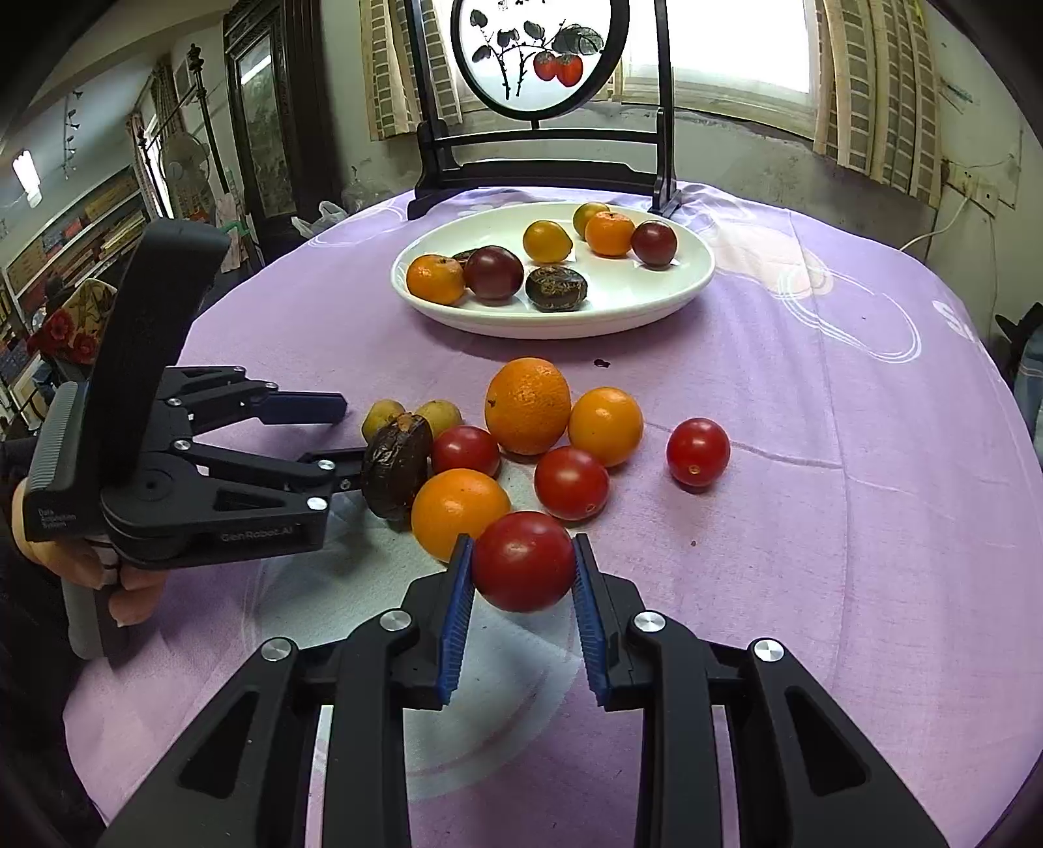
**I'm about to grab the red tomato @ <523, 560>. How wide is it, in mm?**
About 28 mm, judging by the image.

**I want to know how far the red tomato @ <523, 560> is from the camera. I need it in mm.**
101 mm, roughly.

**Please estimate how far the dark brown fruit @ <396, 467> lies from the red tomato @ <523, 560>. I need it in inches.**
About 2.8 in.

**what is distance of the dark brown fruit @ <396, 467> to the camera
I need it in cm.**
Depth: 14.8 cm.

